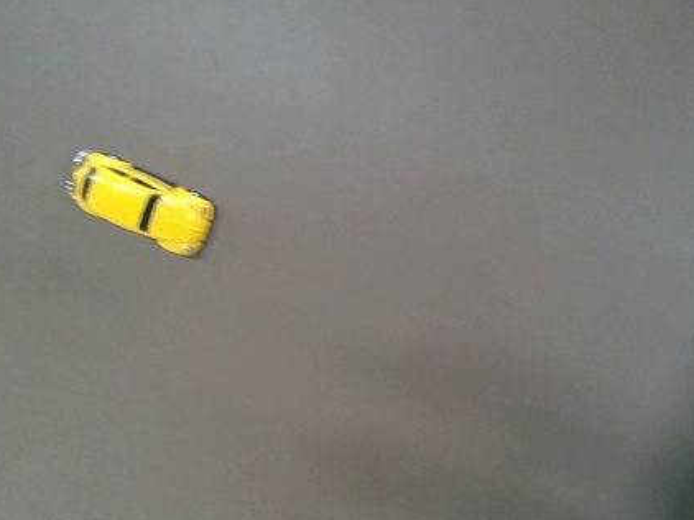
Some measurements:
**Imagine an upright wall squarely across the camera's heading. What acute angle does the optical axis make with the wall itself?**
9 degrees

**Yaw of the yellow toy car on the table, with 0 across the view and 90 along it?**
29 degrees

